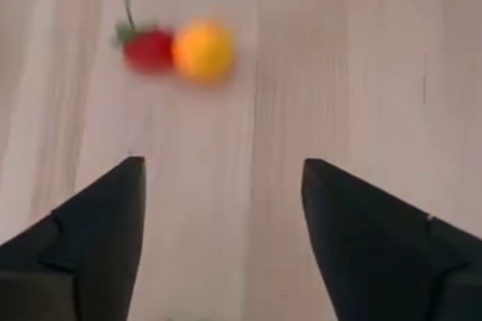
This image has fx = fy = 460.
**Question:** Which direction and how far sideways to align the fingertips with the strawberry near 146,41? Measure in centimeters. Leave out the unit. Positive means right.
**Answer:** -3.2

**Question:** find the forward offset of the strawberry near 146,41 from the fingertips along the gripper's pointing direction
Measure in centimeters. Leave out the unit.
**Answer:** 14.3

